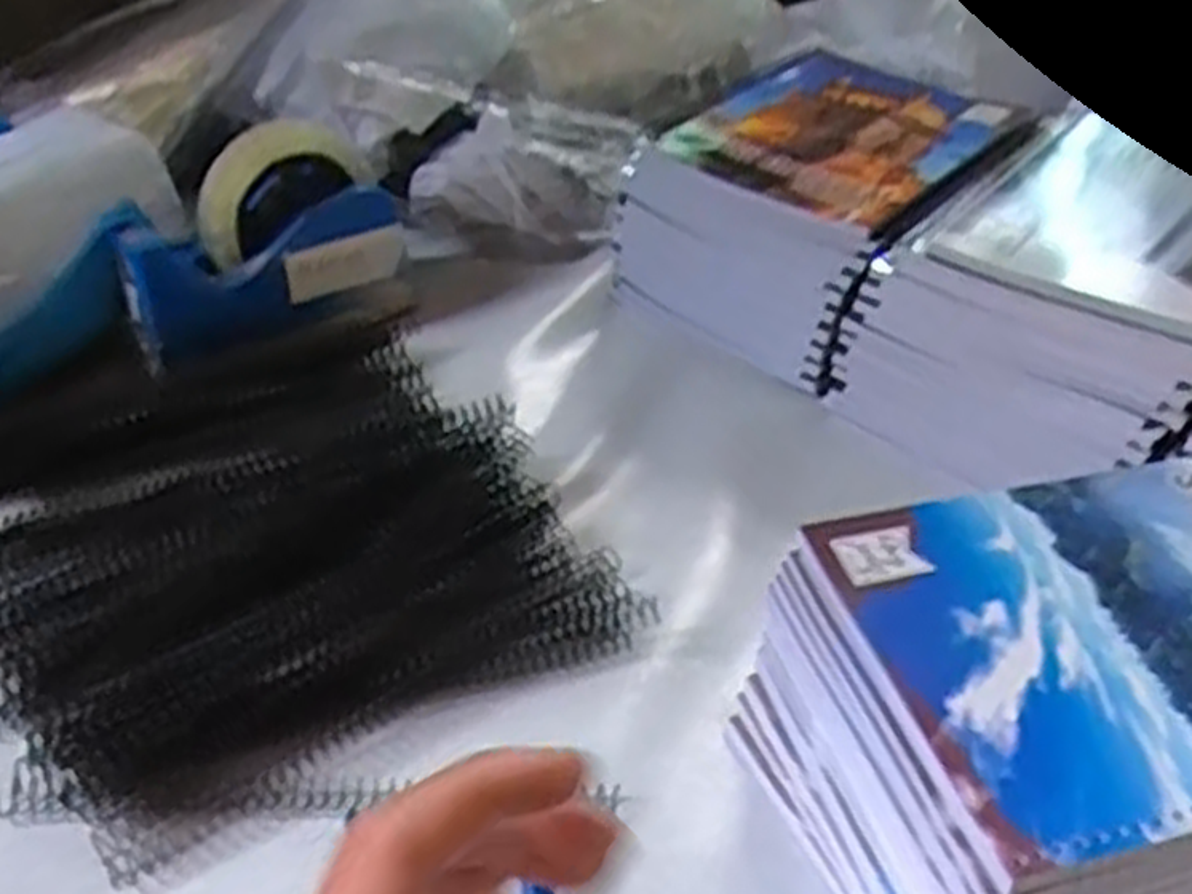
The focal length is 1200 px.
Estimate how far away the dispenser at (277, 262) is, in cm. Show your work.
Edges: (126, 308), (396, 199)
Physical size ≈ 16.1 cm
Apparent size = sqrt((396 - 126)^2 + (308 - 199)^2) = 291 px
Depth = focal length * physical size / apparent size = 1200 * 16.1 / 291 = 66.4 cm
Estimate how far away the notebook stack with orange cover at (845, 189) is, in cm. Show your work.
Edges: (620, 277), (1038, 122)
Physical size ≈ 26.1 cm
Apparent size = sqrt((1038 - 620)^2 + (277 - 122)^2) = 446 px
Depth = focal length * physical size / apparent size = 1200 * 26.1 / 446 = 70.2 cm
